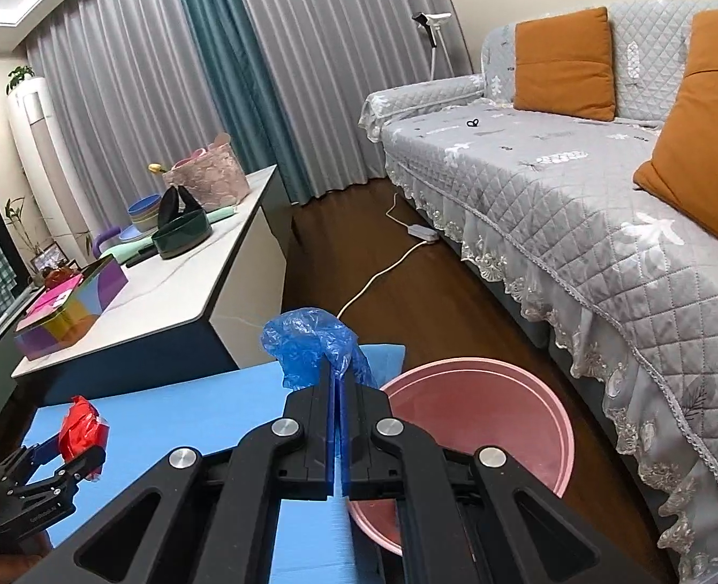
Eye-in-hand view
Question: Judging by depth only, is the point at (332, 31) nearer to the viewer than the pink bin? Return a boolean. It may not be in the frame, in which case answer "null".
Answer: False

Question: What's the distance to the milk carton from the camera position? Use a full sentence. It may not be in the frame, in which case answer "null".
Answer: null

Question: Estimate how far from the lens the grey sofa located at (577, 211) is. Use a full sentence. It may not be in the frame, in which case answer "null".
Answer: The distance from the camera to the grey sofa located at (577, 211) is 37.1 centimetres.

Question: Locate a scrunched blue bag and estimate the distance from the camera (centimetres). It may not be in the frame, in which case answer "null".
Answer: (315, 345), 13.3 centimetres

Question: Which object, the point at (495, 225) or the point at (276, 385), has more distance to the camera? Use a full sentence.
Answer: Measured from the camera, the farther of the point at (495, 225) and the point at (276, 385) is the point at (495, 225).

